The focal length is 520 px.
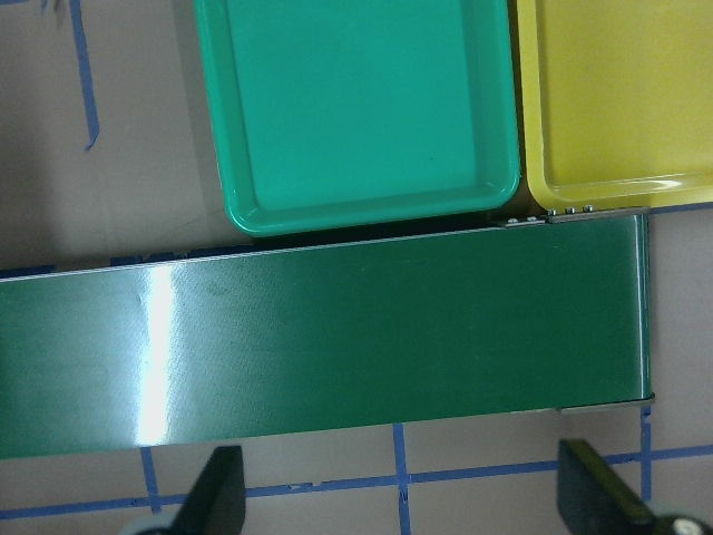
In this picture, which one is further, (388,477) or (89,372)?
(388,477)

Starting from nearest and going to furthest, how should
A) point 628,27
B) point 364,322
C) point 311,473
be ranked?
1. point 364,322
2. point 628,27
3. point 311,473

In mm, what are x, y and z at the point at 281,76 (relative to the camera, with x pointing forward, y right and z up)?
(448, -67, 165)

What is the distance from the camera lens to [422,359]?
0.415 meters

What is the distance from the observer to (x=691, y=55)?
44.4cm

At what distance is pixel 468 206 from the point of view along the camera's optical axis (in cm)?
44.2

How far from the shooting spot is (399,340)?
41.4 centimetres

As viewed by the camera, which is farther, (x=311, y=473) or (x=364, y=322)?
(x=311, y=473)

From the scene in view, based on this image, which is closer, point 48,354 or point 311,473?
point 48,354

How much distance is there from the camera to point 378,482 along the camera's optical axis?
50.6cm

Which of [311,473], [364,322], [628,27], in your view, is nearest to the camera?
[364,322]

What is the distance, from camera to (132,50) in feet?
1.475

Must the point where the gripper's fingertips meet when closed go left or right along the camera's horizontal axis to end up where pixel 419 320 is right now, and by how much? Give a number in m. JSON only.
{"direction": "right", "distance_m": 0.036}

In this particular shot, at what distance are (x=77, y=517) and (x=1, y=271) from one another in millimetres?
255

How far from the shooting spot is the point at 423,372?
417mm

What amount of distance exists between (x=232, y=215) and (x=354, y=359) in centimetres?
16.1

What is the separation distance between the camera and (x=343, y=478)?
1.662 ft

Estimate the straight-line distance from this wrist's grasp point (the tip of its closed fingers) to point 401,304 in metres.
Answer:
0.252

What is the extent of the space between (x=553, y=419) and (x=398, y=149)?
0.967 feet

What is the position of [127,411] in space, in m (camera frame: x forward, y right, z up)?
(0.427, -0.191, -0.119)

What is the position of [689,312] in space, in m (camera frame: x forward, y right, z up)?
(0.481, 0.308, -0.042)

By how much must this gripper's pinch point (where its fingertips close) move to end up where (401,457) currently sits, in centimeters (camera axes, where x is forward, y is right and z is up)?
(34.2, 3.0, -12.7)

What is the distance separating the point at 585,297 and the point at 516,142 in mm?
138

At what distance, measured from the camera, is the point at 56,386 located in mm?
423

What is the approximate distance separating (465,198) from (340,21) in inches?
7.27

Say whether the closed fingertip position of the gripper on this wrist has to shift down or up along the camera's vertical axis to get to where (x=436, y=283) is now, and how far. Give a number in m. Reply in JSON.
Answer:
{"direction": "up", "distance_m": 0.045}
